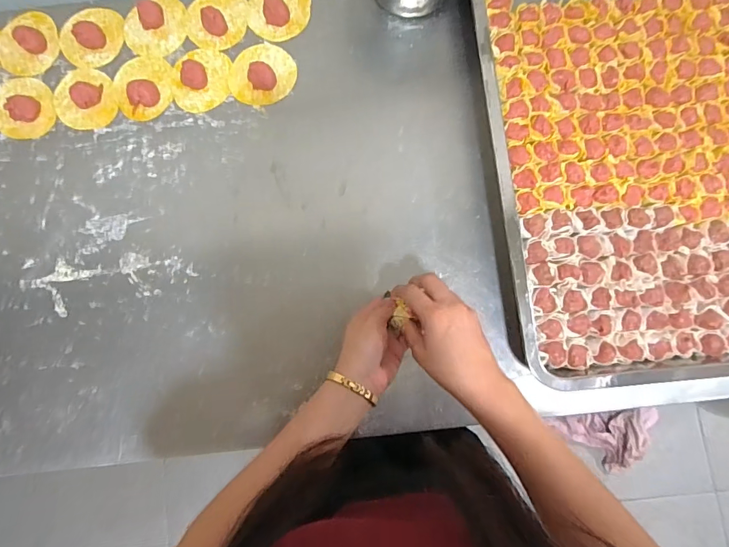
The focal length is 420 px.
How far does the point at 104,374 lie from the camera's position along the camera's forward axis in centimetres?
48.3

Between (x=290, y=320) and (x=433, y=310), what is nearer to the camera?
(x=433, y=310)

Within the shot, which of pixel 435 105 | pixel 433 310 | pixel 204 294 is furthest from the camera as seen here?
pixel 435 105

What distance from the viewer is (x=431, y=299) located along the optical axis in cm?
41.2

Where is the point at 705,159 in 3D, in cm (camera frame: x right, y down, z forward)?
(39.3, -13.3, 53.6)

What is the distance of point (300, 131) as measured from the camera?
53.7 cm

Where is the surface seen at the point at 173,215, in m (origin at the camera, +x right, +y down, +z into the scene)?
(-0.241, -0.073, 0.509)

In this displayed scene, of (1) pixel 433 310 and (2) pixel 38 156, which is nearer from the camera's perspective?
(1) pixel 433 310

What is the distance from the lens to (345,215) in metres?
0.530

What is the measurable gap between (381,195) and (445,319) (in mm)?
206

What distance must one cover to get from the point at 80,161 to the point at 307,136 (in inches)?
11.57

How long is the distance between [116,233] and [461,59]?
49.7cm

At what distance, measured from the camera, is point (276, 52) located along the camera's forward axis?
1.785 ft

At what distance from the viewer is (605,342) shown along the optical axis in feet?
1.632

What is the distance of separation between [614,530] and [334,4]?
2.076 feet

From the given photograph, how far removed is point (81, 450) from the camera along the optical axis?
46.6 centimetres

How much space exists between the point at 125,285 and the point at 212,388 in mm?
167

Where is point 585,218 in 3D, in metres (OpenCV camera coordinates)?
(0.251, -0.063, 0.513)

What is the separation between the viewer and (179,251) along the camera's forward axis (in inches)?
19.91

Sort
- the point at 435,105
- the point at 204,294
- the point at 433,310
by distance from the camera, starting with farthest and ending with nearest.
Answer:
the point at 435,105
the point at 204,294
the point at 433,310

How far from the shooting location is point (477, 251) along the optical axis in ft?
1.773

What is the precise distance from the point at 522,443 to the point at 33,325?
55.2cm
